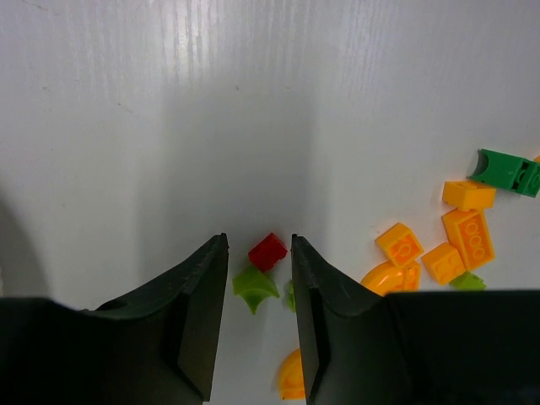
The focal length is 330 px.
Coming at the orange lego at 467,232 from the side opposite the smaller green lego at 254,286: is that the left or right in the camera image?
right

In this frame rotated by 180 degrees, is the smaller green lego at 254,286 to the right or left of the orange lego at 467,232?
right

